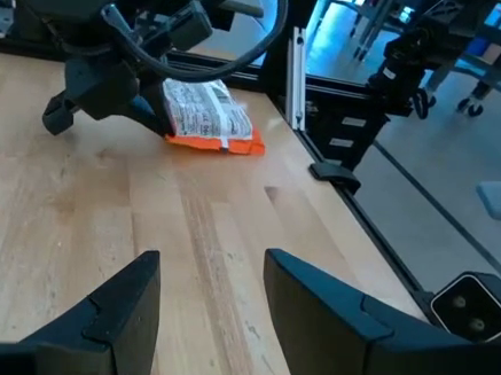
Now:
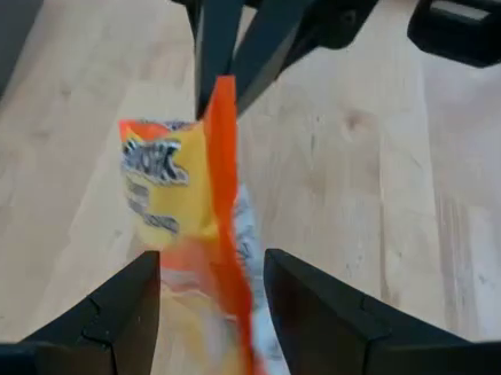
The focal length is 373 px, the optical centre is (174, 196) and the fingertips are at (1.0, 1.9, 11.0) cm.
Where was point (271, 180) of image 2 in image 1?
[14, 208]
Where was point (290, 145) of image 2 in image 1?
[38, 177]
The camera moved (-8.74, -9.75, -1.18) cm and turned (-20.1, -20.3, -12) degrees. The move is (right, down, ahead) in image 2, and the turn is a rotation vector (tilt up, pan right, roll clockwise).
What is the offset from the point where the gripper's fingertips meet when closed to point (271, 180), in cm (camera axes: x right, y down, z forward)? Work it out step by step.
In image 1: (14, 208)
Lens distortion: small
Corrected for the turn = (14, 208) rotated by (20.1, 20.3, 12) degrees = (165, 57)
Parallax in y = 57 - 180 = -123 px
Pixels from centre = 57 - 196 = -139 px
Depth = (focal length · move down - pixels from centre · move ahead) / parallax = (373 · (-9.75) - (-139) · (-1.18)) / (-123) = (-3636.75 - 164.02) / (-123) = -3800.77 / (-123) = 30.9 cm
Right of the camera = (x - centre x) · depth / focal length = (271 - 174) · 30.9 / 373 = 8.0 cm
Down from the camera = (y - centre y) · depth / focal length = (180 - 196) · 30.9 / 373 = -1.3 cm
Offset = (right, down, depth) - fingertips = (8.0, -1.3, 30.9) - (1.0, 1.9, 11.0) = (7.0, -3.2, 19.9) cm
Between the fingers? no
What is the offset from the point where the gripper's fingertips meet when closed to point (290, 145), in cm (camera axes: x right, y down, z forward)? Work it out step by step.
In image 1: (38, 177)
Lens distortion: small
Corrected for the turn = (38, 177) rotated by (20.1, 20.3, 12) degrees = (192, 27)
Parallax in y = 27 - 145 = -118 px
Pixels from centre = 27 - 196 = -169 px
Depth = (focal length · move down - pixels from centre · move ahead) / parallax = (373 · (-9.75) - (-169) · (-1.18)) / (-118) = (-3636.75 - 199.42) / (-118) = -3836.17 / (-118) = 32.5 cm
Right of the camera = (x - centre x) · depth / focal length = (290 - 174) · 32.5 / 373 = 10.1 cm
Down from the camera = (y - centre y) · depth / focal length = (145 - 196) · 32.5 / 373 = -4.4 cm
Offset = (right, down, depth) - fingertips = (10.1, -4.4, 32.5) - (1.0, 1.9, 11.0) = (9.1, -6.3, 21.5) cm
Between the fingers? no
